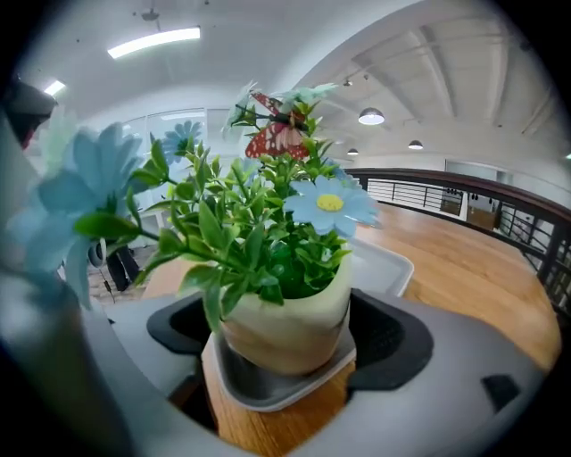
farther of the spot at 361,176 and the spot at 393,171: The spot at 361,176
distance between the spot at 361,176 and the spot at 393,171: 26.3 cm
